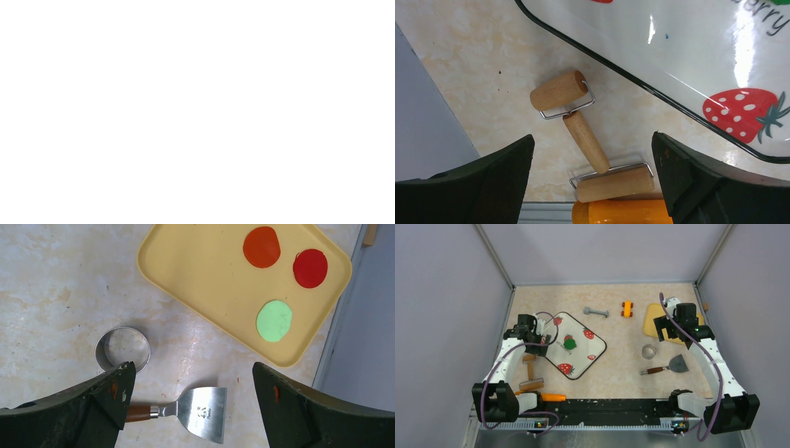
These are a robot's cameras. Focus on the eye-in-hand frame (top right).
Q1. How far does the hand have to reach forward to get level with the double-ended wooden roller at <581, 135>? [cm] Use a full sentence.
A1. The gripper's remaining advance to be level with the double-ended wooden roller at <581, 135> is 4.8 cm.

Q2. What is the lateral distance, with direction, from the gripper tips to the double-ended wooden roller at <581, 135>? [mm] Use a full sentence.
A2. The TCP must translate sideways to align with the double-ended wooden roller at <581, 135>, by 17 mm to the left.

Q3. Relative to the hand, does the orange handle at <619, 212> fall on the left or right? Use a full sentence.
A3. The lateral correction needed for the orange handle at <619, 212> is to the right.

